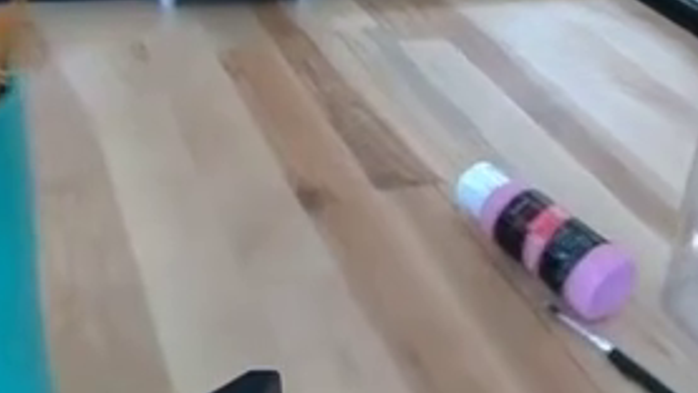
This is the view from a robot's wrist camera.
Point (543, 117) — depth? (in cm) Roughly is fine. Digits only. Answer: 54
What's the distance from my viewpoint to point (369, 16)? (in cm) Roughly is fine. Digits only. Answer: 65
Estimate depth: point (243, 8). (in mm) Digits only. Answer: 645
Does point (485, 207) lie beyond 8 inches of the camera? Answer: Yes.
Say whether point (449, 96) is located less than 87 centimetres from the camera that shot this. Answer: Yes.
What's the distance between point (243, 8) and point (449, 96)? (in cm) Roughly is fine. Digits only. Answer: 19
